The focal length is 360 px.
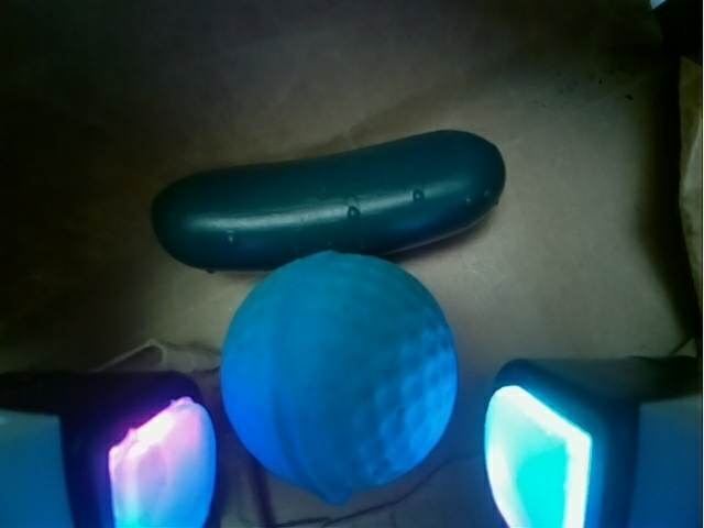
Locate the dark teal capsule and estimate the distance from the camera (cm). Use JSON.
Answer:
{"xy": [331, 200], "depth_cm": 7.2}

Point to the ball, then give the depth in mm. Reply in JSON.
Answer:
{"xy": [339, 375], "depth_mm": 58}

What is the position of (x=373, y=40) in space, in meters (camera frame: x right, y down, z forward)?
(0.009, -0.051, 0.079)

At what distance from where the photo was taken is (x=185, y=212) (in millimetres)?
75

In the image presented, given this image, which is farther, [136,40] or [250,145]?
[250,145]

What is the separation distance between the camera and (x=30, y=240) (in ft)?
0.252

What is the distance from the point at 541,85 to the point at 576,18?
0.065 ft

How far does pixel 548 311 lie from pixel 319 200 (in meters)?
0.057

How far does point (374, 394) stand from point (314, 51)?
0.070 m

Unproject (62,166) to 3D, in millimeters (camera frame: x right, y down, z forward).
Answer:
(-55, -21, 70)

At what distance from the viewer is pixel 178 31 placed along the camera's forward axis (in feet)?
0.209

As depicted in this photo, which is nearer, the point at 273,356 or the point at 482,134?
the point at 273,356

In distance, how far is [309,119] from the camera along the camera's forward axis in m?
0.082

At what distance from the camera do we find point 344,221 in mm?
72

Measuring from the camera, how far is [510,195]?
0.086m

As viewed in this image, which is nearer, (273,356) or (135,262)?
(273,356)

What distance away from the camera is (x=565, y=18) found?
83 mm

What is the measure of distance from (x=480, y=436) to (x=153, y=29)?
0.105 meters

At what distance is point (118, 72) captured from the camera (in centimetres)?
6.4
